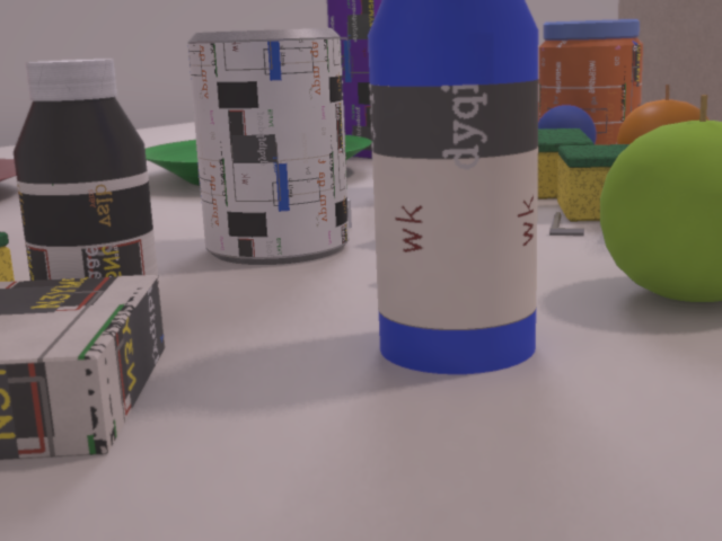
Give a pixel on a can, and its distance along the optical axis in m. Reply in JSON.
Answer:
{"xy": [270, 143], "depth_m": 0.424}

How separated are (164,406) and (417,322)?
0.08 metres

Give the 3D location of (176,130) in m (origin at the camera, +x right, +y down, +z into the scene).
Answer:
(-0.227, -0.173, 1.129)

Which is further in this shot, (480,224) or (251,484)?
(480,224)

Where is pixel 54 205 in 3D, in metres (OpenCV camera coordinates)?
(-0.106, -0.023, 0.320)

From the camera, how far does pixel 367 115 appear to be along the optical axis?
0.79 meters

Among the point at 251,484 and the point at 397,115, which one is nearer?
the point at 251,484

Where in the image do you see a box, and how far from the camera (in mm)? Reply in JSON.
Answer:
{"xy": [32, 366], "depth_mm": 238}

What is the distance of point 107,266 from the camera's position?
328 millimetres

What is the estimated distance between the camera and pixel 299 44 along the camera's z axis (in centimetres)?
41.7

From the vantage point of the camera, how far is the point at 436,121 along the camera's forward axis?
0.890 ft

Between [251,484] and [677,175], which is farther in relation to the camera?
[677,175]

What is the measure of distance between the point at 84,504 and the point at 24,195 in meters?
0.14

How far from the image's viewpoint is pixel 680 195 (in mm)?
321

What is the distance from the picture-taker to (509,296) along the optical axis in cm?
28.8

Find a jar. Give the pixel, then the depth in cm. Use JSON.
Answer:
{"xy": [592, 71], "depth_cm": 71.7}

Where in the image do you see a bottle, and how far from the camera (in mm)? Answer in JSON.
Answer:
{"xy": [82, 177], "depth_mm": 318}

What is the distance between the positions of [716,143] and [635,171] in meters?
0.03

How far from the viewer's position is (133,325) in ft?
0.92

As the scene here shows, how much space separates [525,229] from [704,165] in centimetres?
8.1

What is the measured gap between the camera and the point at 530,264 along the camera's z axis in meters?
0.29
